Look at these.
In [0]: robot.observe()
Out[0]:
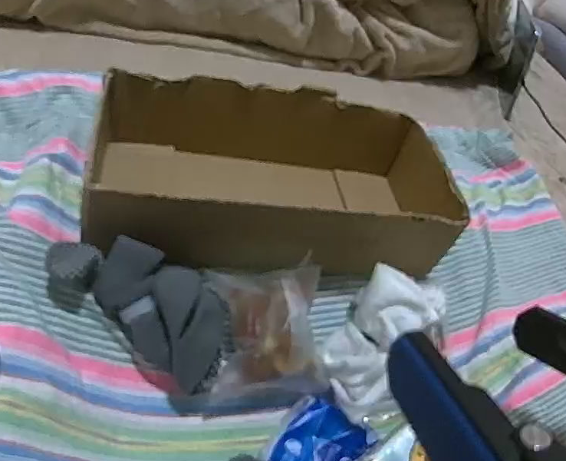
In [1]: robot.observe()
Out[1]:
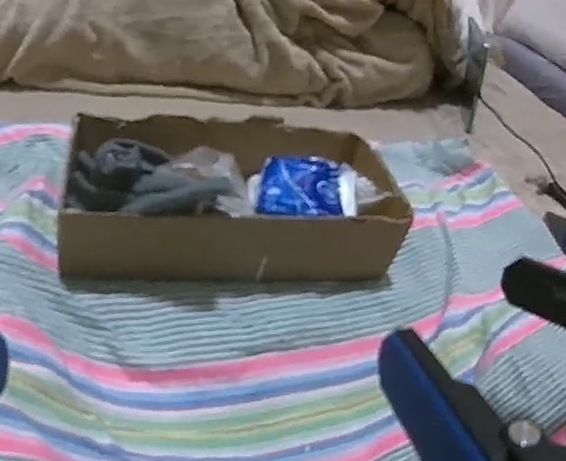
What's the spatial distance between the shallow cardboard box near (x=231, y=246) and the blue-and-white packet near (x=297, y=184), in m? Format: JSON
{"estimate_m": 0.068}
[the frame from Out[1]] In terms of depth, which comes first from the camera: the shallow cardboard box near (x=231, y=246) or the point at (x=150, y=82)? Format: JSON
{"estimate": "shallow cardboard box near (x=231, y=246)"}
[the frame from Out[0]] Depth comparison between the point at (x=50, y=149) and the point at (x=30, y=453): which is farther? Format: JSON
{"estimate": "point at (x=50, y=149)"}
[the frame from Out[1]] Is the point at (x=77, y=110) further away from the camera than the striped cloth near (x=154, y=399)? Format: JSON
{"estimate": true}
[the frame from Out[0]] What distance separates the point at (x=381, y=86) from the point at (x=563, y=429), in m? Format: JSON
{"estimate_m": 0.502}
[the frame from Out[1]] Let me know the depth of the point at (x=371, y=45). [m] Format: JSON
{"estimate_m": 0.702}
